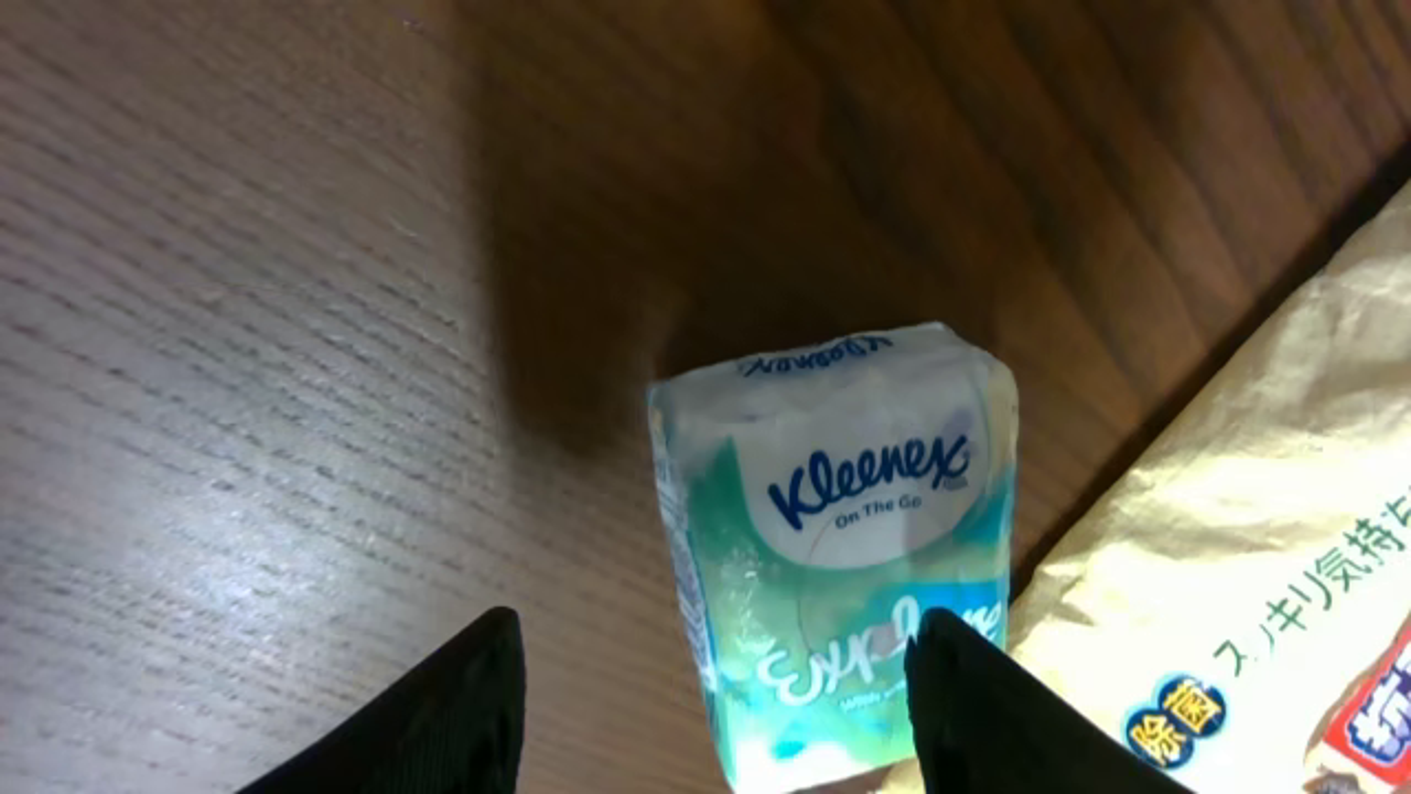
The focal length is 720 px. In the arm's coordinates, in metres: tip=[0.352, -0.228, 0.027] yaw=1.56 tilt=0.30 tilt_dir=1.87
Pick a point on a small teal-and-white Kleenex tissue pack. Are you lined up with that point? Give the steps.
Small teal-and-white Kleenex tissue pack: at (849, 550)
Going straight down, the gripper lands at: (690, 617)
Offset right in the image: about 0.021 m
Offset up in the image: about 0.010 m
Image right, in the arm's axes = (cos(yaw), sin(yaw)) = (cos(1.56), sin(1.56)) = (0.011, 1.000)
Image up, in the arm's axes = (-sin(yaw), cos(yaw)) = (-1.000, 0.011)
Move = offset right * image right + offset up * image up = 0.021 * (0.011, 1.000) + 0.010 * (-1.000, 0.011) = (-0.010, 0.021) m
Target = tip + move = (0.352, -0.228) + (-0.010, 0.021) = (0.342, -0.207) m
Distance to move = sqrt((-0.010)^2 + 0.021^2) = 0.023 m
Lined up (within 0.02 m)? 0.023 >= 0.02, so no
